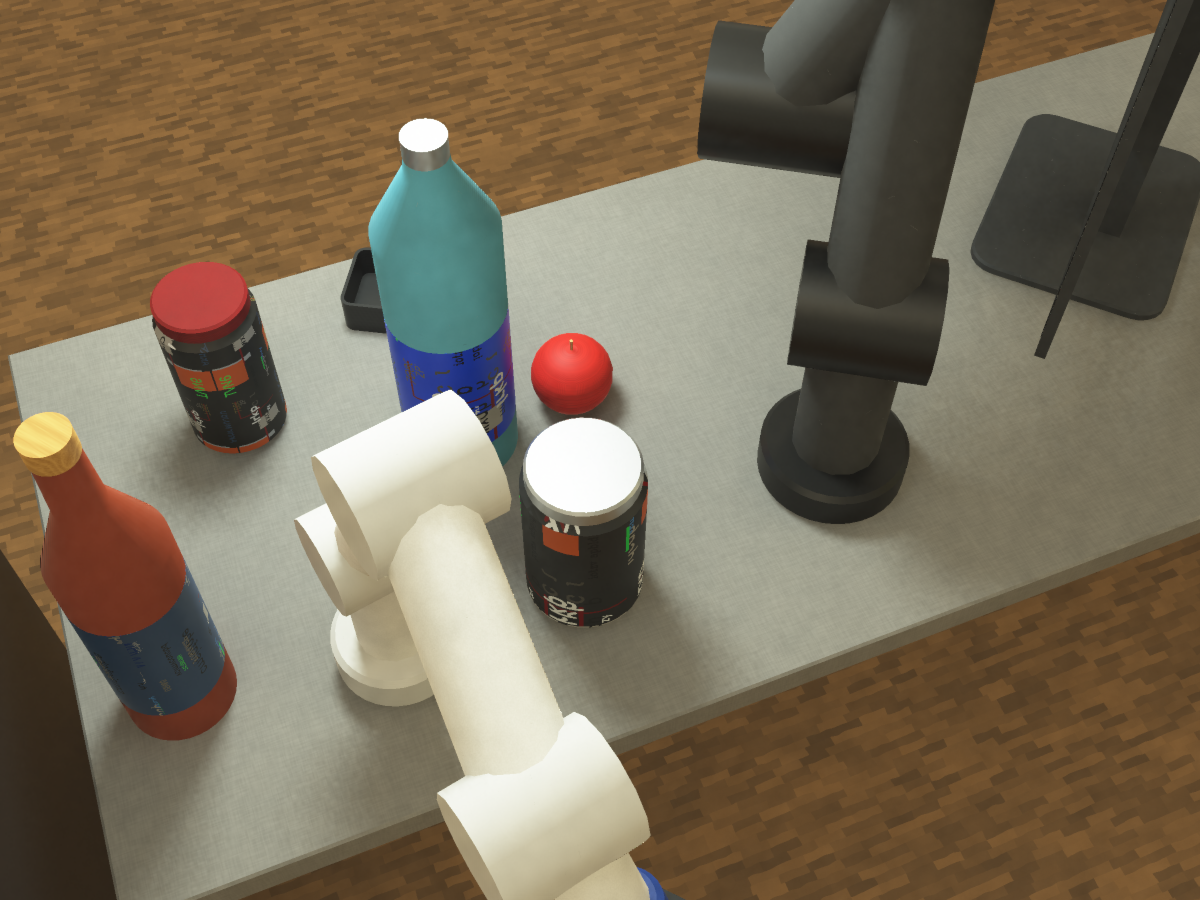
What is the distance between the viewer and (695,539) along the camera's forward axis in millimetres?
1040

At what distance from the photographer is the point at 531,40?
7.656 feet

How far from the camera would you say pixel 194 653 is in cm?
88.1

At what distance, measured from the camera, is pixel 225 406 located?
3.380 ft

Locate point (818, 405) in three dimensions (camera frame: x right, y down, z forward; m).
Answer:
(0.156, -0.032, 0.982)

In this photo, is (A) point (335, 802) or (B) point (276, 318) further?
(B) point (276, 318)

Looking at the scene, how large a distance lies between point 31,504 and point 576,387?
1.02 metres

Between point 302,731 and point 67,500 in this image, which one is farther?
point 302,731

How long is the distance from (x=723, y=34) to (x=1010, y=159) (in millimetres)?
513

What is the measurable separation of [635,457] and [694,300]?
31.5 centimetres

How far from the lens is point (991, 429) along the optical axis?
1102mm

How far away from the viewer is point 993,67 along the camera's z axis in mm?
2296

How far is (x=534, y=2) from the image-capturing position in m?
2.39

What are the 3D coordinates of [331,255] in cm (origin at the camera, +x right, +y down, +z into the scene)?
(-39.7, -28.8, 203.9)

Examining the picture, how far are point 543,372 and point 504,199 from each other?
109.3 centimetres

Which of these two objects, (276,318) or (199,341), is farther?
(276,318)

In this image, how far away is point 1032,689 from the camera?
1.63m
